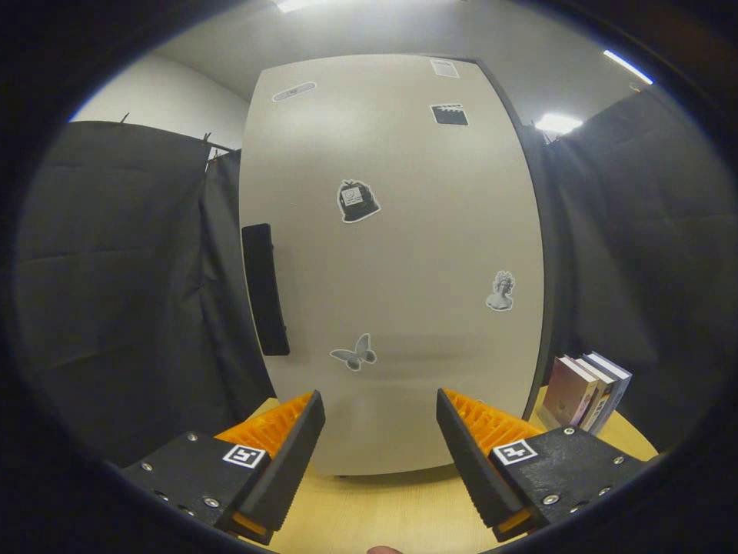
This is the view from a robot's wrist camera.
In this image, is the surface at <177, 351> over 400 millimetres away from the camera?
Yes.
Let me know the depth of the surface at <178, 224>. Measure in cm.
80.9 centimetres.
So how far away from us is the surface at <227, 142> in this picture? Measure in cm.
112.4 centimetres.
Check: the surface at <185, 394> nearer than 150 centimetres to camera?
Yes.
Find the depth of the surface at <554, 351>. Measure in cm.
72.3 centimetres.
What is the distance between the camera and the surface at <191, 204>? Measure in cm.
87.7 centimetres.
